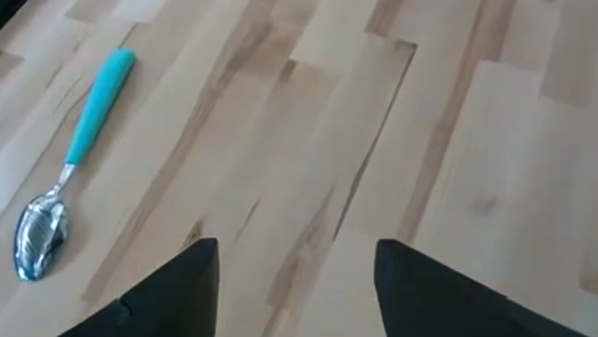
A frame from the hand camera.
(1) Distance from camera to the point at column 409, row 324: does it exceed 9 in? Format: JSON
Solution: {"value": false}
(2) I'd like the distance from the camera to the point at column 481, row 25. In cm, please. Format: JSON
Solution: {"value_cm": 37}
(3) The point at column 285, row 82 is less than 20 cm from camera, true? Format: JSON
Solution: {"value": false}
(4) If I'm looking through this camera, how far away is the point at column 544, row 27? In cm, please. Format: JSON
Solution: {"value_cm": 36}
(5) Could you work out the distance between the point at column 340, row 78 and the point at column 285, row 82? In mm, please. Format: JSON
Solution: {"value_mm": 41}
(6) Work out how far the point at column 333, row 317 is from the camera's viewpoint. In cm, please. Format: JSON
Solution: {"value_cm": 27}
